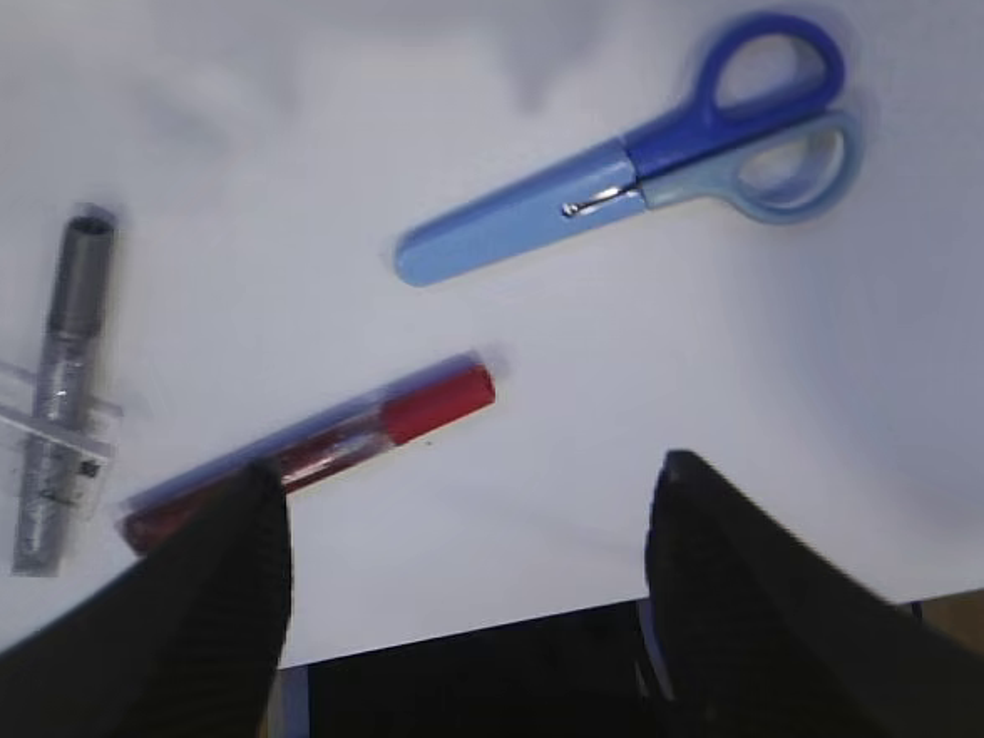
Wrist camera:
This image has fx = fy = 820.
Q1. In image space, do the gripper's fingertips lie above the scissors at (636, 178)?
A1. No.

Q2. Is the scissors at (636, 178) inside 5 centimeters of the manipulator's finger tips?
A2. No.

